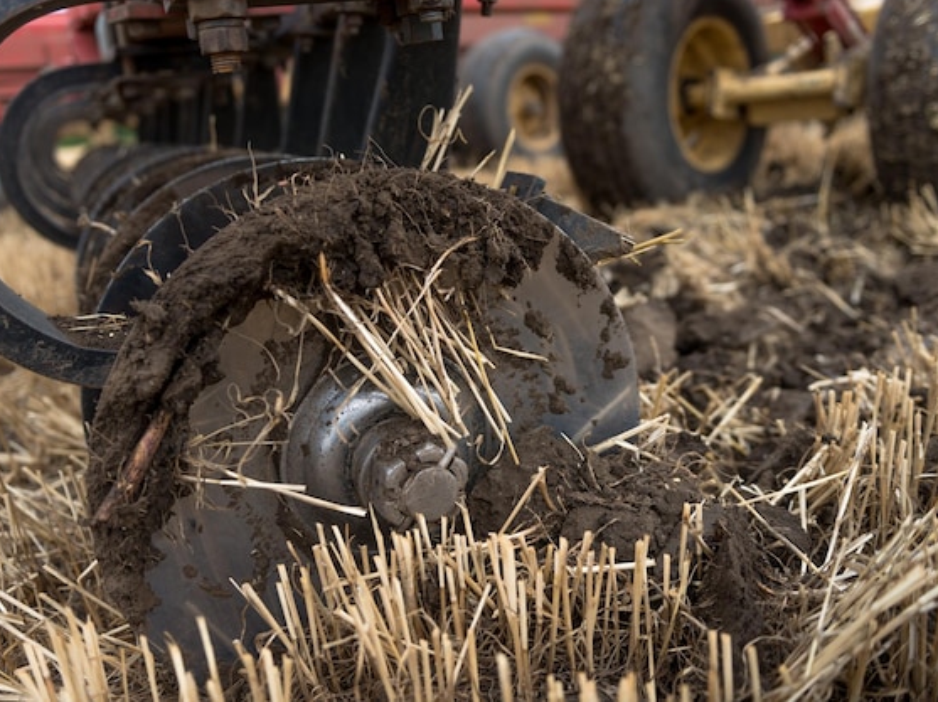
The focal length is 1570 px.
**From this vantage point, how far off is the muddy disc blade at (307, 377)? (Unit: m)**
1.72 meters

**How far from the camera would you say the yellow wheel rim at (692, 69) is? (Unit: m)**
3.44 meters

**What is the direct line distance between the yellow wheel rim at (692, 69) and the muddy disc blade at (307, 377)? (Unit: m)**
1.96 meters

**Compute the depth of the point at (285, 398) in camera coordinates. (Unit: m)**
1.72 meters

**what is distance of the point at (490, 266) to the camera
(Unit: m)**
1.74 meters

